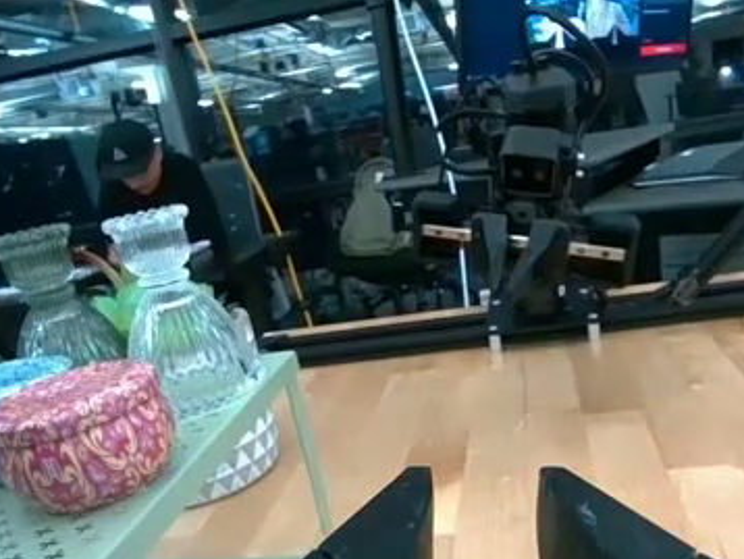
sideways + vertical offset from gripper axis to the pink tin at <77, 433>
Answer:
It's 12.7 cm to the left and 3.9 cm down.
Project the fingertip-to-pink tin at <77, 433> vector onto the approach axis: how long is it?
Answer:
Roughly 11.1 cm ahead of the tips.
